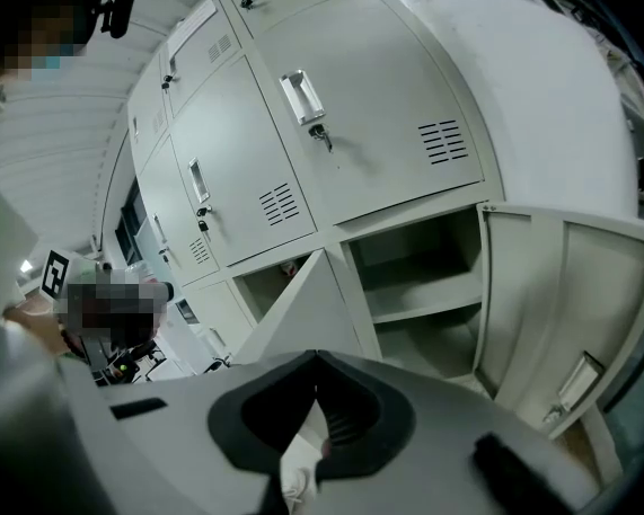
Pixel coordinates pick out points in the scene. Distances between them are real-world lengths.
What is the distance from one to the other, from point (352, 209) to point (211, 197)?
315 mm

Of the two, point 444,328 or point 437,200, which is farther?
point 444,328

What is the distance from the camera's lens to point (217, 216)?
0.35 meters

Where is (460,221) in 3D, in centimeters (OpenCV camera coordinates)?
(39.3, -10.6, 40.8)

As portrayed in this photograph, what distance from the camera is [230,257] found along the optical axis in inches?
14.87

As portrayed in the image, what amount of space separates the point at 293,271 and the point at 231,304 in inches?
10.20

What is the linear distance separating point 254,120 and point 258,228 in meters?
0.21

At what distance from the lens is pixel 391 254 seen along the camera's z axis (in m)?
0.67

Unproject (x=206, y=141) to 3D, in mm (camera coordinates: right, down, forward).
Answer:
(-254, -265, 298)

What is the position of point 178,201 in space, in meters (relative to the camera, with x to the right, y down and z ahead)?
(-0.394, -0.162, 0.377)

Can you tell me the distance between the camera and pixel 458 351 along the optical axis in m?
0.39

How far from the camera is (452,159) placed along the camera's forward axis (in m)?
0.20

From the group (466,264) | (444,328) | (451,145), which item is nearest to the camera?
(451,145)

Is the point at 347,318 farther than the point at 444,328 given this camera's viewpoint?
No

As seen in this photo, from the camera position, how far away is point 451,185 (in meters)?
0.21

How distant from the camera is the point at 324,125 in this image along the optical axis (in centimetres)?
22.5

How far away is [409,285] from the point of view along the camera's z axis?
46.0cm

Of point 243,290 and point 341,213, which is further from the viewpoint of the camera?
point 243,290

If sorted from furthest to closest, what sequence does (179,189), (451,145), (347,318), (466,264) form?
(466,264)
(179,189)
(347,318)
(451,145)

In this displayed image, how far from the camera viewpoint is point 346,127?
220 mm

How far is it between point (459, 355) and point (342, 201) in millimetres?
535

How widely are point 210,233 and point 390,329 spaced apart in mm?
666

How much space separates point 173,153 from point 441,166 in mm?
611
